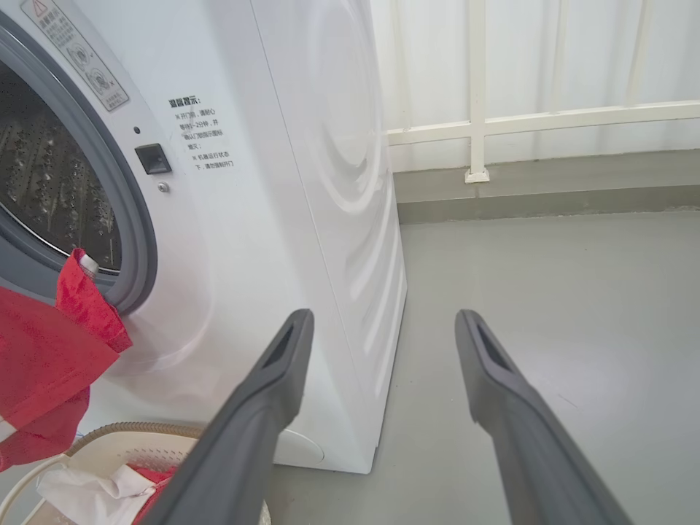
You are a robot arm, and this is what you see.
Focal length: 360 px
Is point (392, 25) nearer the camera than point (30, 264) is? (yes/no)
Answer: No.
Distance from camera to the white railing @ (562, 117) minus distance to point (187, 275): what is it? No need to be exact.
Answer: 70 centimeters.
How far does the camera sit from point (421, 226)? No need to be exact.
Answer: 118 centimeters.
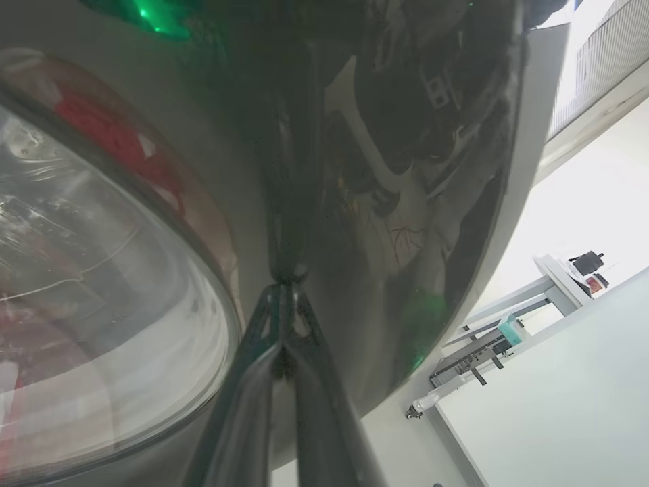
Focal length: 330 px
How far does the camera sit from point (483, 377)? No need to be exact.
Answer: 130 centimeters.
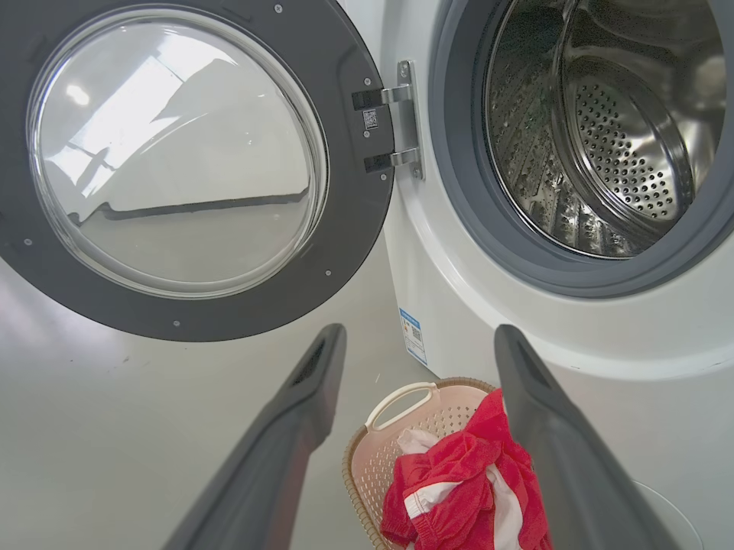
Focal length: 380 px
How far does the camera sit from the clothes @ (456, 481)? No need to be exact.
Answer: 39 centimeters.
